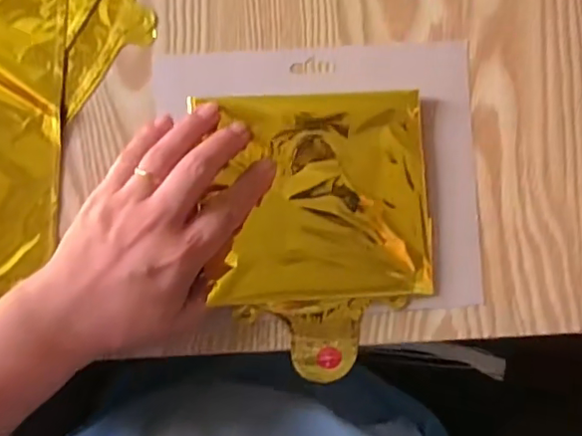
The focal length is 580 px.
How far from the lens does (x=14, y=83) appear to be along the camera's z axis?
0.345 m

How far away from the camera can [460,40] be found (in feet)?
1.194

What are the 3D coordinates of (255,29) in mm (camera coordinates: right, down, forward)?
(-22, -116, 357)

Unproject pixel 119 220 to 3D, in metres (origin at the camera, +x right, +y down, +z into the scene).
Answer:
(-0.092, 0.001, 0.312)

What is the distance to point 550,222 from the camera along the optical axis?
36.7 centimetres

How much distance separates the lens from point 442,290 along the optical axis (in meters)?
0.362

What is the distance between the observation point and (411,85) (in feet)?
1.182

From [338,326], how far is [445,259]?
0.079m

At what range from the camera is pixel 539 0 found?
0.366 m

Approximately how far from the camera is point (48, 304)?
300 mm

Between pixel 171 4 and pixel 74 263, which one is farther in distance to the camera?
pixel 171 4

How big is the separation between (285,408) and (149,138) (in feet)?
0.724

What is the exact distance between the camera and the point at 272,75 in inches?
14.06

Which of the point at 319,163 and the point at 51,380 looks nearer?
the point at 51,380

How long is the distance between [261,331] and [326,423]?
0.370 ft

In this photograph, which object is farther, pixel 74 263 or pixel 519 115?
pixel 519 115

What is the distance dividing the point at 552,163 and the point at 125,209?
0.261 metres

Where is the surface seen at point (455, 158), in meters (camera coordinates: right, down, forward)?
(0.102, -0.037, 0.362)

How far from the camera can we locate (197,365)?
0.434 metres

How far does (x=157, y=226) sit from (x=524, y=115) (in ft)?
0.770

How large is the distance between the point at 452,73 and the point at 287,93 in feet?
0.342
